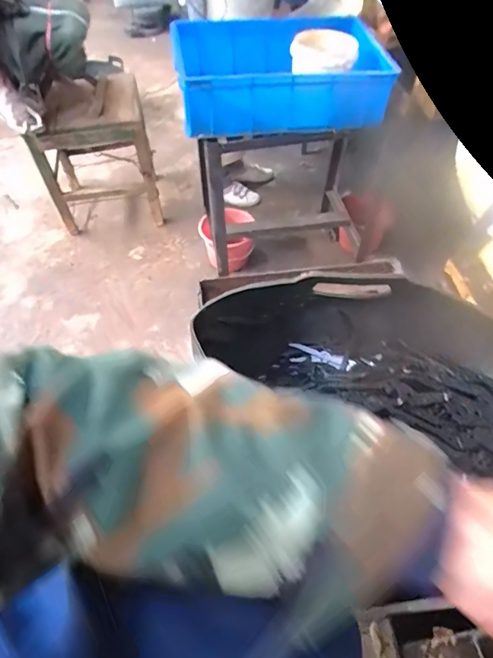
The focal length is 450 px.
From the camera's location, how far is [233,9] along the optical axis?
1280 millimetres

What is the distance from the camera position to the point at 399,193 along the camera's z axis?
63.36 inches

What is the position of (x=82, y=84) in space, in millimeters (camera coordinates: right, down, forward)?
(-582, -866, 1588)

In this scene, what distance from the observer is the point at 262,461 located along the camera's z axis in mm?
196

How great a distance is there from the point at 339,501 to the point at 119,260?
1.943 meters

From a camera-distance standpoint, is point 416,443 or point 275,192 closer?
point 416,443

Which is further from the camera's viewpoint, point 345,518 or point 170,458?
point 170,458

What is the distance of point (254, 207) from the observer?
2.162 meters

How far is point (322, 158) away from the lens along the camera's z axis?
231.7 centimetres

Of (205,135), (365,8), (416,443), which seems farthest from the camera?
(365,8)

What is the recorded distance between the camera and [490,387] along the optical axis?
0.563 metres

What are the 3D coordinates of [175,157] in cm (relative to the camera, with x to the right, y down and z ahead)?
(-37.5, -90.5, 236.0)

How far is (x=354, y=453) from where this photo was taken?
0.624 feet

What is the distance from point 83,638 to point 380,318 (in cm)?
47.1

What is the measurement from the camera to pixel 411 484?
0.176 m

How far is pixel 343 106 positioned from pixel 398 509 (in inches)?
44.89

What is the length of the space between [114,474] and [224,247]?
1303 mm

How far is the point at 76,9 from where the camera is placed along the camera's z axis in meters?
1.452

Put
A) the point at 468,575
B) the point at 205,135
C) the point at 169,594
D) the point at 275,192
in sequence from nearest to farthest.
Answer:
the point at 468,575
the point at 169,594
the point at 205,135
the point at 275,192

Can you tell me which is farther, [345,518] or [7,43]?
[7,43]

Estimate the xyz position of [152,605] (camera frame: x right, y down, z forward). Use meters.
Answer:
(-0.051, 0.149, 0.241)

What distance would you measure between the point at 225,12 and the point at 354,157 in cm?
67.7

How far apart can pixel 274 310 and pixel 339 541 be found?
0.419m
